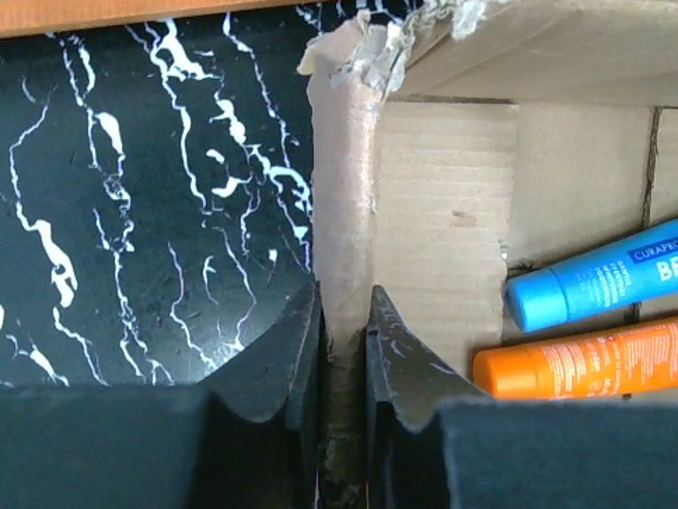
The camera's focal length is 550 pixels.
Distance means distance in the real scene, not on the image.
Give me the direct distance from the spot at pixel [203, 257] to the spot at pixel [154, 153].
2.7 in
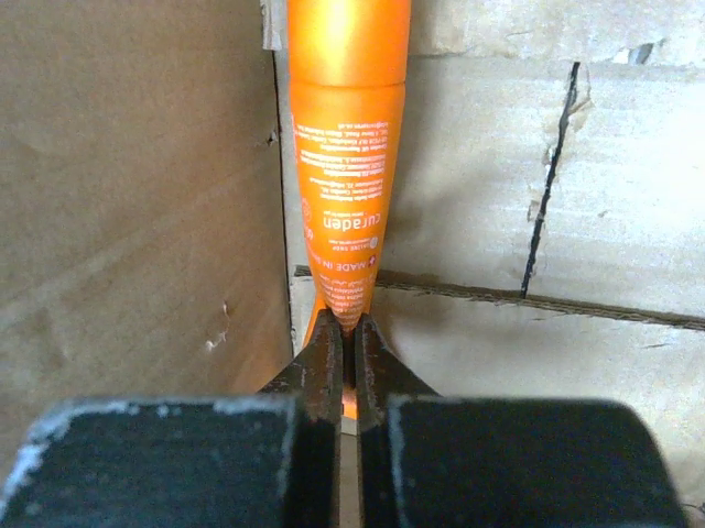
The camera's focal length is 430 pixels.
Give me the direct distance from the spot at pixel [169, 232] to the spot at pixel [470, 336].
4.3 in
